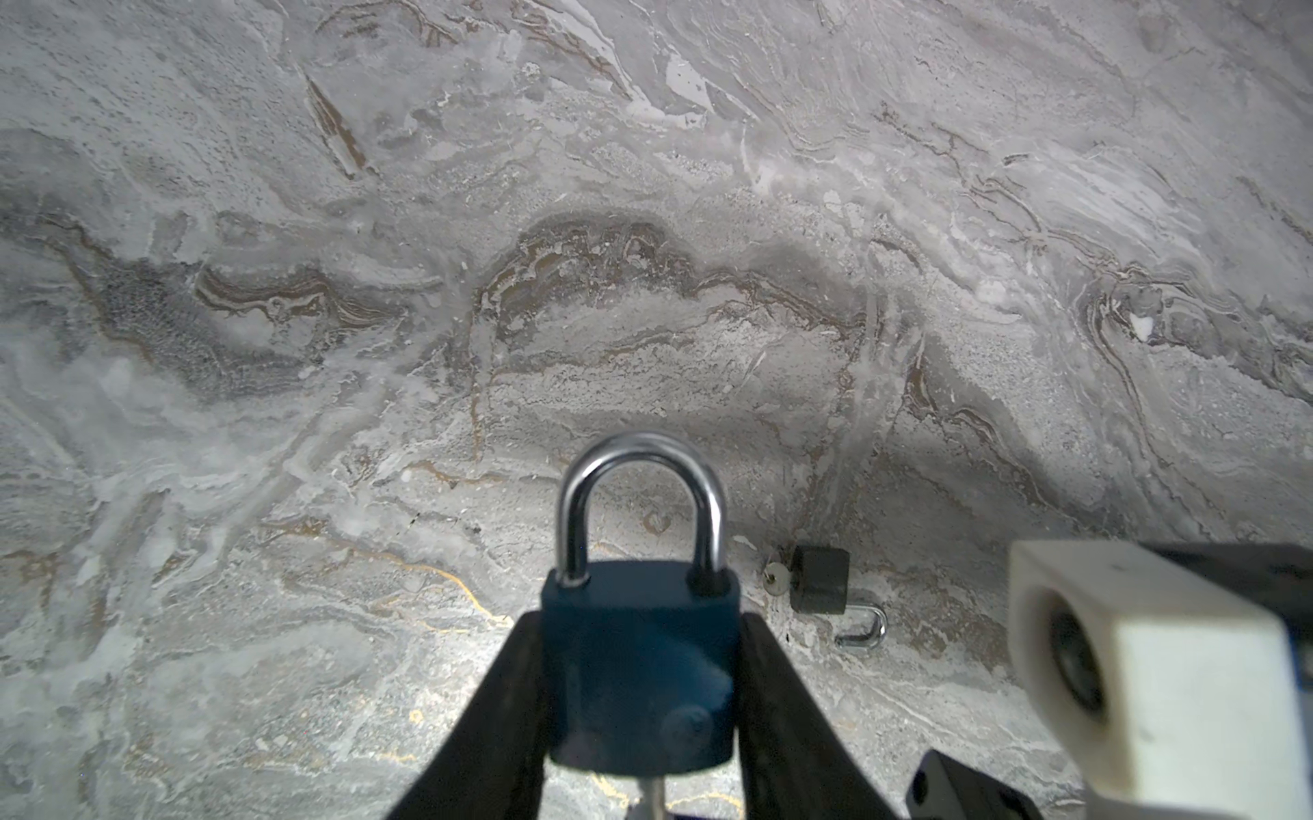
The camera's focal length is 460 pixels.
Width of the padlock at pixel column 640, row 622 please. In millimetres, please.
About 35 mm
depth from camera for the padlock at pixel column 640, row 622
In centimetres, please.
About 8.1 cm
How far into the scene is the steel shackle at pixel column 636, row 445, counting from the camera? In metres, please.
About 0.085 m
